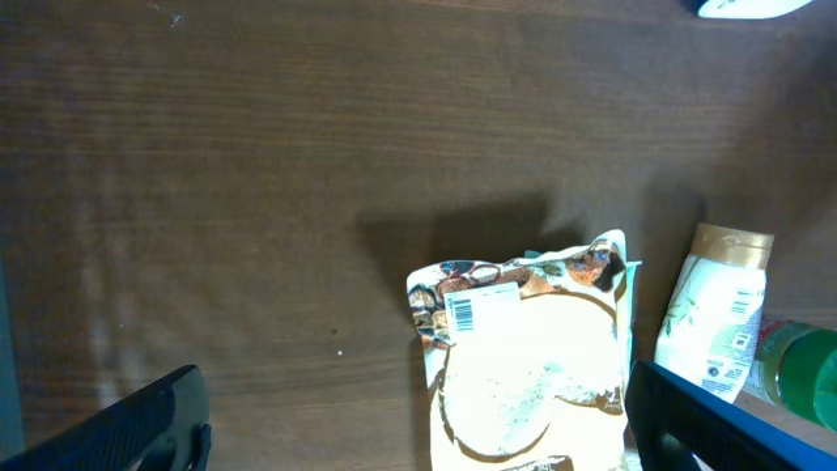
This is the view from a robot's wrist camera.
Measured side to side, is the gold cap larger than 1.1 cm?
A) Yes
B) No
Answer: A
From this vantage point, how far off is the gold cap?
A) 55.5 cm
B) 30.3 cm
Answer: B
